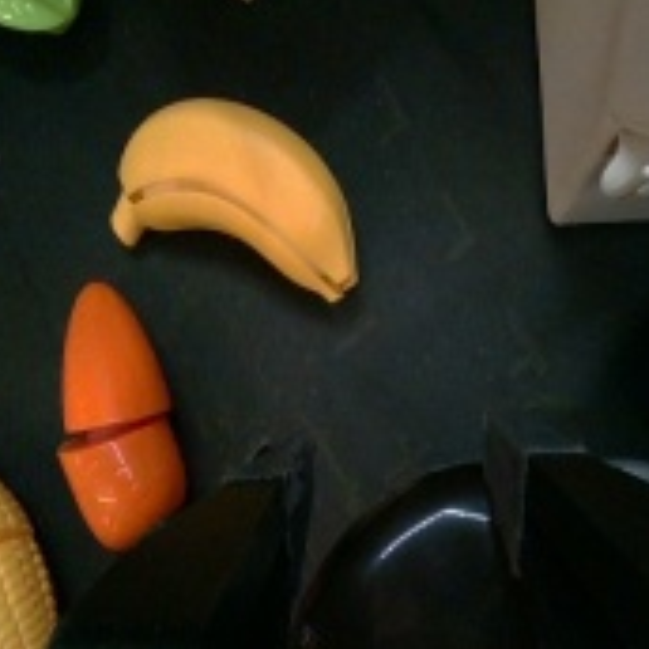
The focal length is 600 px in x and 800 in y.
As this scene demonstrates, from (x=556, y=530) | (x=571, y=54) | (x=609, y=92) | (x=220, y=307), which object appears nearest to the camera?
(x=556, y=530)

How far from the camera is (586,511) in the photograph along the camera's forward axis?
0.090 meters

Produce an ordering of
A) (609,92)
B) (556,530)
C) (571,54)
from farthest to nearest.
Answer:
(571,54) > (609,92) > (556,530)

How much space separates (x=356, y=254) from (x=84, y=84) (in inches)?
4.65

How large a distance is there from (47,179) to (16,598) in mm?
116

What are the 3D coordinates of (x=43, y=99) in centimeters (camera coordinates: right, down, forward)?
(-10.8, -6.5, 24.1)

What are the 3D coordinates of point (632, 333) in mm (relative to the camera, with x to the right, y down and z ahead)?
(104, 2, 193)

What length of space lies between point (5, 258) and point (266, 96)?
0.109 meters

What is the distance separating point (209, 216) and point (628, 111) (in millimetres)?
127

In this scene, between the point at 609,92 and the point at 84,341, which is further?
the point at 84,341

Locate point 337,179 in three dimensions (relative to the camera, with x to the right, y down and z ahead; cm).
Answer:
(0.5, -3.9, 21.7)

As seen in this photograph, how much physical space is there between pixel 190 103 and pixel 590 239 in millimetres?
140

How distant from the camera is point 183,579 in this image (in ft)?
0.274

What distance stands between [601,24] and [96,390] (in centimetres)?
16.7

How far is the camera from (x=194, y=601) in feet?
0.257

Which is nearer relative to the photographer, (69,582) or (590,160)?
(590,160)

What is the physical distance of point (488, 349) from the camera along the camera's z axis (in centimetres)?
20.0

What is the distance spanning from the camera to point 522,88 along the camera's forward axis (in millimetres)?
211

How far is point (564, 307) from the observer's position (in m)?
0.198

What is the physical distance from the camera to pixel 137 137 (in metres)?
0.210

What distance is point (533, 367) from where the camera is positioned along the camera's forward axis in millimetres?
197

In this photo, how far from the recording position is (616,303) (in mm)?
195

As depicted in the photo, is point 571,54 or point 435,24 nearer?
point 571,54
